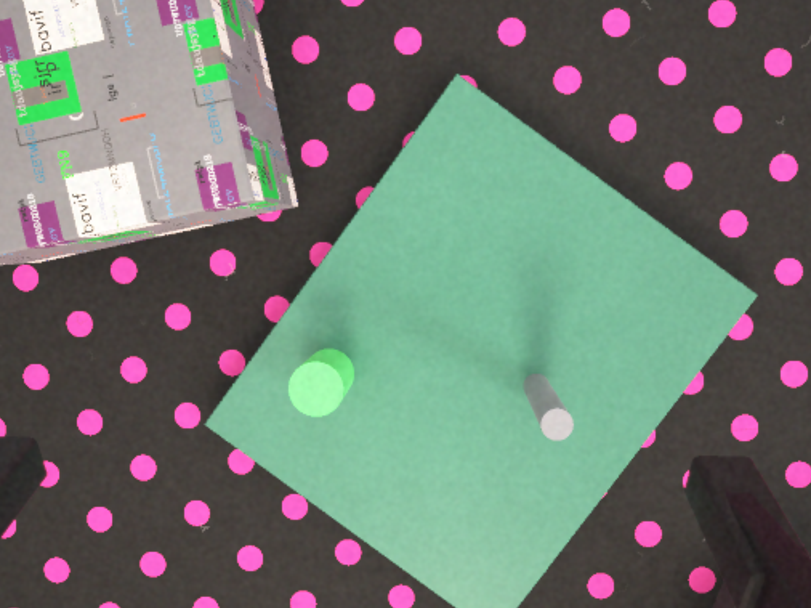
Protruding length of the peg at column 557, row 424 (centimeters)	4.3
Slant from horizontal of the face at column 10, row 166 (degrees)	0
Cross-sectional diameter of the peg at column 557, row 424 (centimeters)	0.9
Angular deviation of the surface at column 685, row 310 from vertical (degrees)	90
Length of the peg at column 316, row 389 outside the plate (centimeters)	2.2
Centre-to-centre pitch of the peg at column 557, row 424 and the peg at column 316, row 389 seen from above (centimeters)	7.1
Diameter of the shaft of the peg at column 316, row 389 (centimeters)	1.7
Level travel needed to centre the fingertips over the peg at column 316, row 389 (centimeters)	3.0
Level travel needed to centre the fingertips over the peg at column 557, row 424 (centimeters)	4.6
